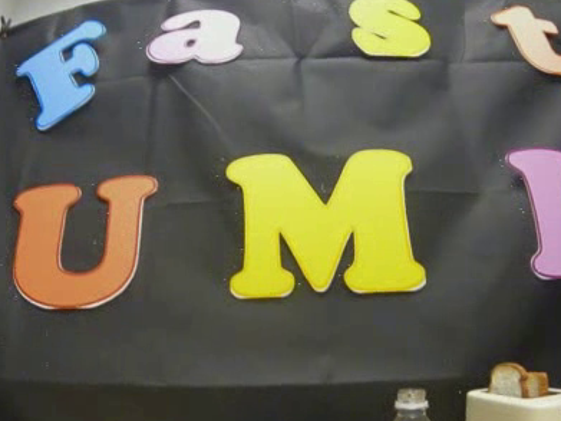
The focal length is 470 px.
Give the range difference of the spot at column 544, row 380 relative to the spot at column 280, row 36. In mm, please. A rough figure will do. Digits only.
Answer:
-517
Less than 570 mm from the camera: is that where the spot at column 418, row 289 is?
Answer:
no
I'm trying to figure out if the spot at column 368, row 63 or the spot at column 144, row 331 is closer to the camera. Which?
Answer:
spot at column 144, row 331
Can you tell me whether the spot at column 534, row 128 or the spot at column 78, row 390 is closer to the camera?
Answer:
spot at column 78, row 390
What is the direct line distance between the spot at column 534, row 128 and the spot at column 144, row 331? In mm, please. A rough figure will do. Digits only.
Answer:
907
